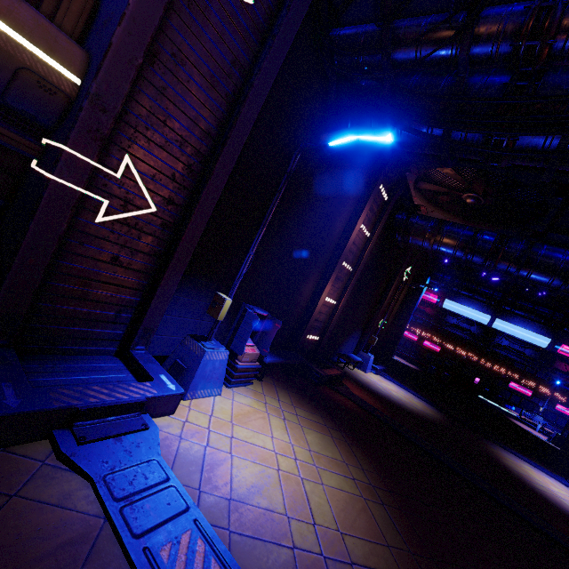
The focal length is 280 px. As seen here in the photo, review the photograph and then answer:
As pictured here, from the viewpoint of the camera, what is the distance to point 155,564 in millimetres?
2699

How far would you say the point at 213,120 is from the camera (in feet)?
17.4

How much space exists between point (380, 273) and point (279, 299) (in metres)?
8.97

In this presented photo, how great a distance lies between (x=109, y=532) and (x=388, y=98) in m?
8.79

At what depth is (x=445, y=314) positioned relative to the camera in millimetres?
33625

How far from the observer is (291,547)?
3617 mm

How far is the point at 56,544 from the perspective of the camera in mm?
2561

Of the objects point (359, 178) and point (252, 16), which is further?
point (359, 178)

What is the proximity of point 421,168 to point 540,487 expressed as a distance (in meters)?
13.0

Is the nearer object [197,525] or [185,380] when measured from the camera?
[197,525]

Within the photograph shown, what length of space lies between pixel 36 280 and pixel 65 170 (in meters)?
1.59

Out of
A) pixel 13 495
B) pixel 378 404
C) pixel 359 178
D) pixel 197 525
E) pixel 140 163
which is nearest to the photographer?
pixel 13 495

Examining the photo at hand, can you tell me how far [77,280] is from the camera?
4594 millimetres

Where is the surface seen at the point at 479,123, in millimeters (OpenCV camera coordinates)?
(3966, -3279, 5781)

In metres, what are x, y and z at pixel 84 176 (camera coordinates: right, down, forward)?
(-2.79, -1.51, 3.97)

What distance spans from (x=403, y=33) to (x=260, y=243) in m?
5.38

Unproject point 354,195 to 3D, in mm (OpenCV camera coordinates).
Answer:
(2626, -3361, 10703)

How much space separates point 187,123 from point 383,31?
14.4 feet

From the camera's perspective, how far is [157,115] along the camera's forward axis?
180 inches

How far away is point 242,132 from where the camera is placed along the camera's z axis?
559 cm

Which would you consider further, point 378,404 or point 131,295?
point 378,404

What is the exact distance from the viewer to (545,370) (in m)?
27.8

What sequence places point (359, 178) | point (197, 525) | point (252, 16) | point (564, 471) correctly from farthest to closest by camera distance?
point (564, 471) > point (359, 178) > point (252, 16) > point (197, 525)
